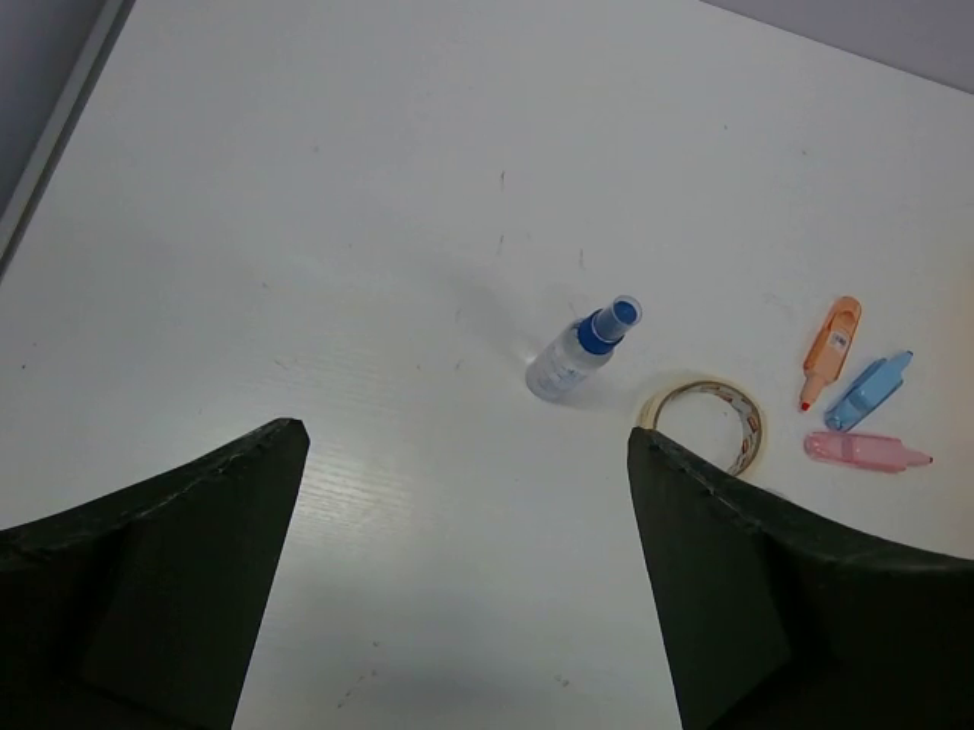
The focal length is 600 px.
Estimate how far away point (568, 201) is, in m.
0.47
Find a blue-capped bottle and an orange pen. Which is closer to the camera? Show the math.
Blue-capped bottle: at (580, 350), depth: about 33.9 cm
Orange pen: at (830, 349), depth: about 47.7 cm
Compare the depths: 33.9 < 47.7
Answer: blue-capped bottle
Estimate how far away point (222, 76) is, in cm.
43.7
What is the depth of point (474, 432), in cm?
40.3
